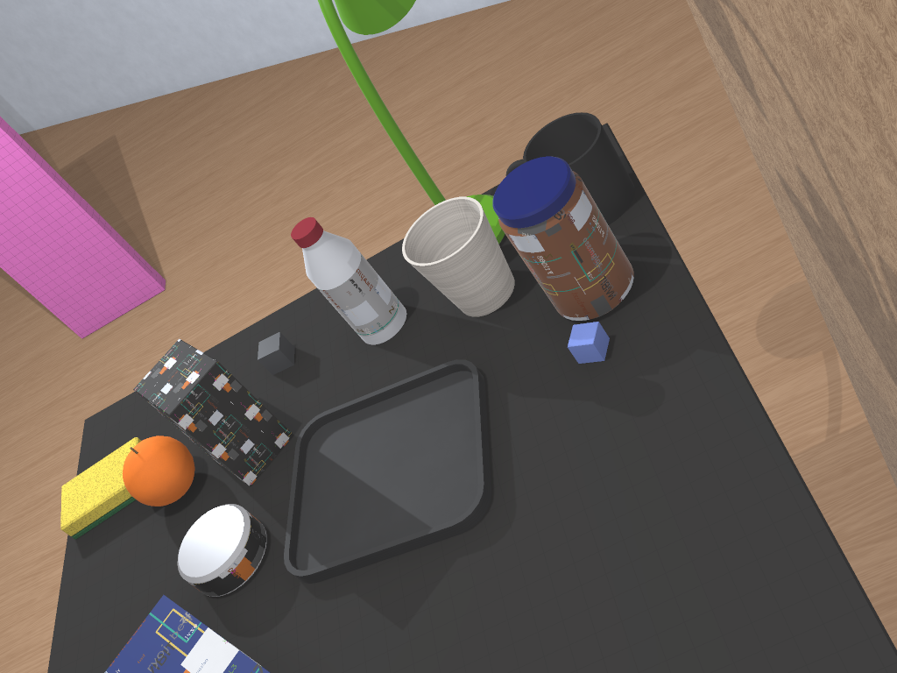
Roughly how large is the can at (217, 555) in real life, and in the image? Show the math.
Actual size: about 8.2 cm
Opposite edges: (195, 586), (249, 513)
Apparent size = sqrt((249 - 195)^2 + (586 - 513)^2) = 91 px
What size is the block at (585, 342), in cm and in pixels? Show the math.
Actual size: about 3.8 cm
Opposite edges: (567, 345), (608, 340)
Apparent size = sqrt((608 - 567)^2 + (345 - 340)^2) = 41 px
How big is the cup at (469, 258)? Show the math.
Actual size: about 12.1 cm
Opposite edges: (423, 212), (508, 297)
Apparent size = sqrt((508 - 423)^2 + (297 - 212)^2) = 120 px
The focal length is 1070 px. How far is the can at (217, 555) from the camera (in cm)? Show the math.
Distance from the camera = focal length * actual size / apparent size = 1070 * 8.2 / 91 = 96.4 cm
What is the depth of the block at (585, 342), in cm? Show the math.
Distance from the camera = focal length * actual size / apparent size = 1070 * 3.8 / 41 = 99.2 cm
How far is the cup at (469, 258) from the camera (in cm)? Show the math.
Distance from the camera = focal length * actual size / apparent size = 1070 * 12.1 / 120 = 107.9 cm
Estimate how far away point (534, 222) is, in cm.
90.9
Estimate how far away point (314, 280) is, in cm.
107.7
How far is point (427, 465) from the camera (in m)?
0.977
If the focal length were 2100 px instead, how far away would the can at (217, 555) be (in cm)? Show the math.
Distance from the camera = focal length * actual size / apparent size = 2100 * 8.2 / 91 = 189.2 cm
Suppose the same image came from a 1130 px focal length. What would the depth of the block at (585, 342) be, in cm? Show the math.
Distance from the camera = focal length * actual size / apparent size = 1130 * 3.8 / 41 = 104.7 cm
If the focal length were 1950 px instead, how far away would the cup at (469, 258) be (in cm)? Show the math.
Distance from the camera = focal length * actual size / apparent size = 1950 * 12.1 / 120 = 196.6 cm
